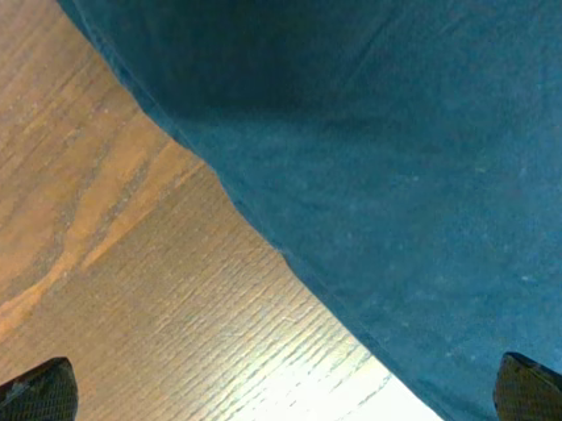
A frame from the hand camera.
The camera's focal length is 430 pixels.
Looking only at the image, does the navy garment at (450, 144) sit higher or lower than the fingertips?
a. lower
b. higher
b
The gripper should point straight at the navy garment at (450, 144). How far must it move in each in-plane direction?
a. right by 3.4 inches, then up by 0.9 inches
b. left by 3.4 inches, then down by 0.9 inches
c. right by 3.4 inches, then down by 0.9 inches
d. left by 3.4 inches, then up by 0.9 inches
a
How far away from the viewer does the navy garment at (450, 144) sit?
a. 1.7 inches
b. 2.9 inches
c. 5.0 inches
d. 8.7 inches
d
